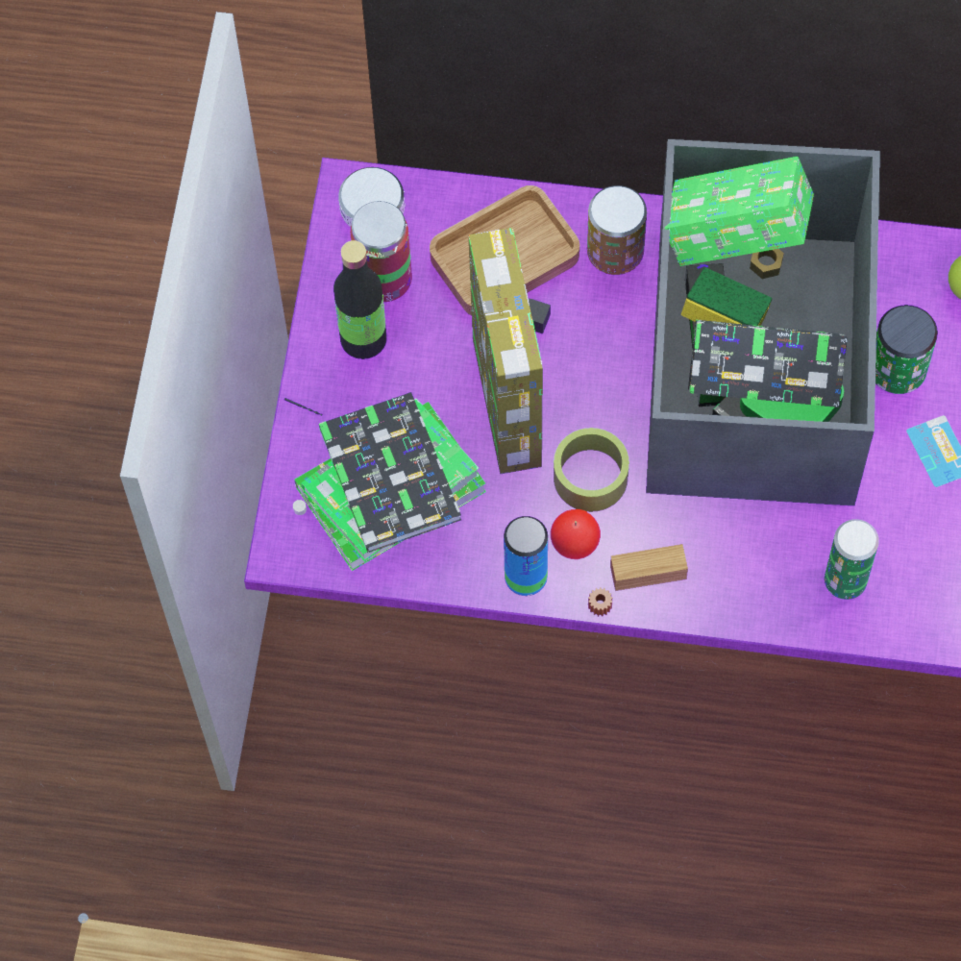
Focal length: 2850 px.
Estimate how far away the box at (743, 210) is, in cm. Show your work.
True size ≈ 18.1 cm
Endpoints: (666, 226), (812, 197)
Size in pixels = √((812 − 666)² + (226 − 197)²) = 149 px
Depth = focal length × true size ÷ size in pixels = 2850 × 18.1 ÷ 149 = 346.2 cm
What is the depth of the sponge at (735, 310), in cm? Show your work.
True size ≈ 9.7 cm
Endpoints: (691, 290), (761, 322)
Size in pixels = √((761 − 691)² + (322 − 290)²) = 77 px
Depth = focal length × true size ÷ size in pixels = 2850 × 9.7 ÷ 77 = 359.0 cm
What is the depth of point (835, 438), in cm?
336.9
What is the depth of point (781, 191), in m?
3.415
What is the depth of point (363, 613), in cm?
440.9
